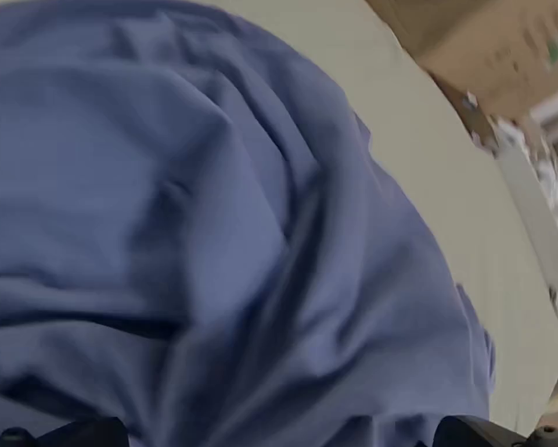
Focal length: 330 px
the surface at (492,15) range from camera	43.2 cm
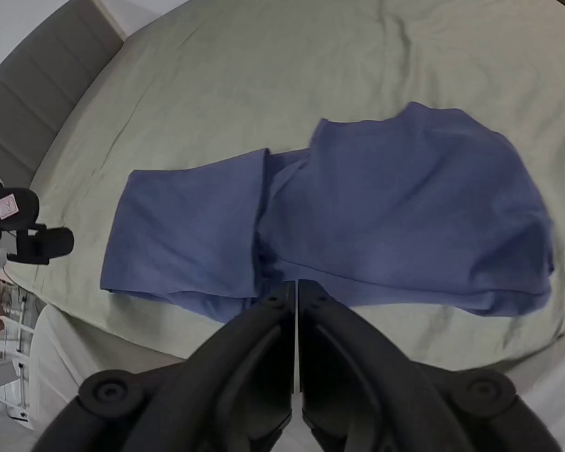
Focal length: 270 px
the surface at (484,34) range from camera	23.6 cm
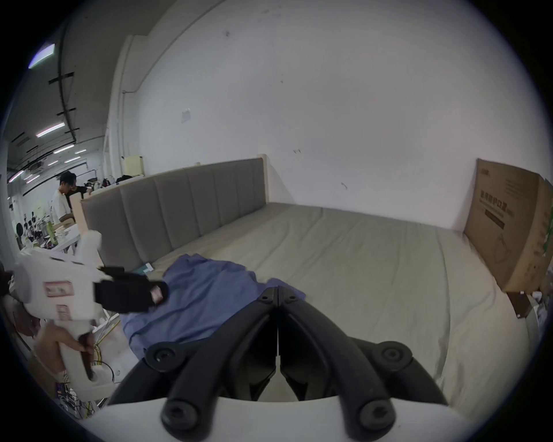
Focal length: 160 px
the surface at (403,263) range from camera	47.7 cm
